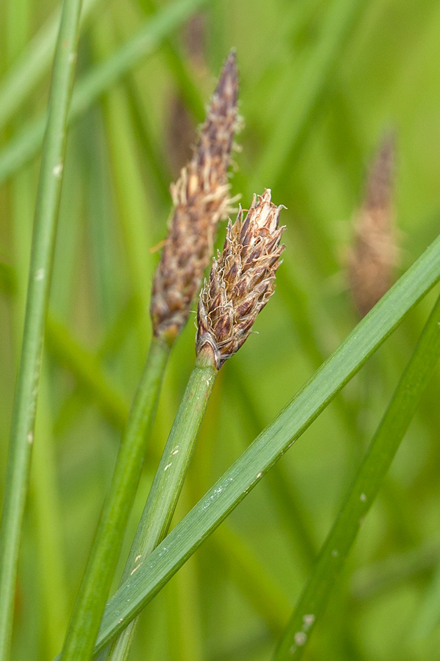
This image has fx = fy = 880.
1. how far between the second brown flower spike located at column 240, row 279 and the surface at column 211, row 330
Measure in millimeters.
It's about 4 millimeters.
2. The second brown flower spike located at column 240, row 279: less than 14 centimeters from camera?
Yes
